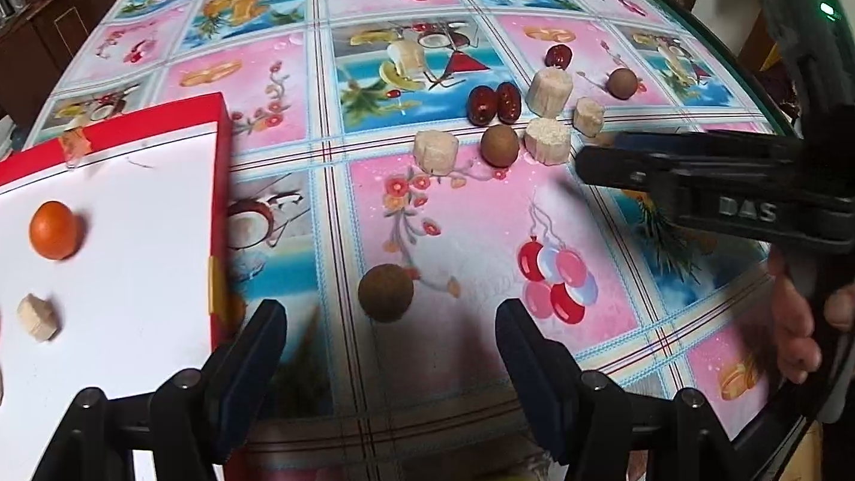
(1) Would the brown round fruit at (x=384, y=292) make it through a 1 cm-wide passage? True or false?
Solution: False.
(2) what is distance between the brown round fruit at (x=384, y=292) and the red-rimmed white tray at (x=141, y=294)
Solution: 117 mm.
